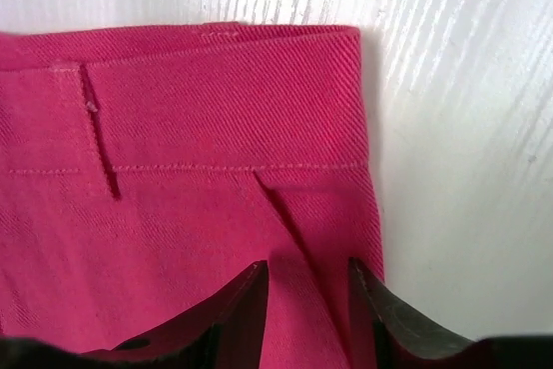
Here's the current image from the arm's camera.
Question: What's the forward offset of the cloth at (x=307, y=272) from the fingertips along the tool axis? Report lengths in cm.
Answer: 0.6 centimeters

